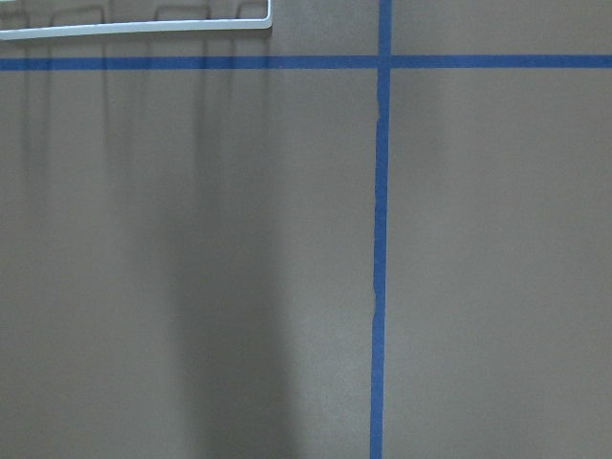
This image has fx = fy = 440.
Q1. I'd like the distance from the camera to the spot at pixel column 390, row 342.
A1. I'd estimate 35.7 cm.

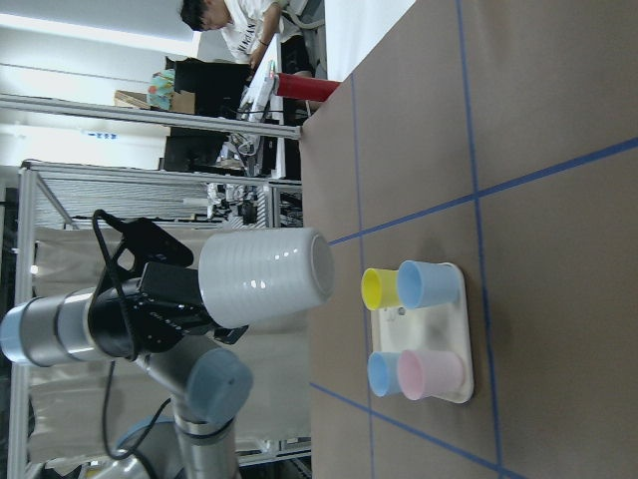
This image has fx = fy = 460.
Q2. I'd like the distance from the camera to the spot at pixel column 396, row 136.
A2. I'd estimate 93.0 cm.

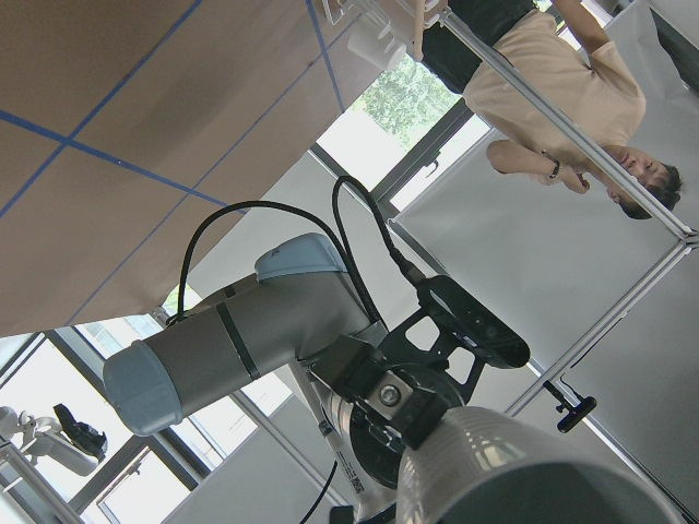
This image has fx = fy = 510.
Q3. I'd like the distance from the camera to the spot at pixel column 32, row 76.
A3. I'd estimate 53.8 cm.

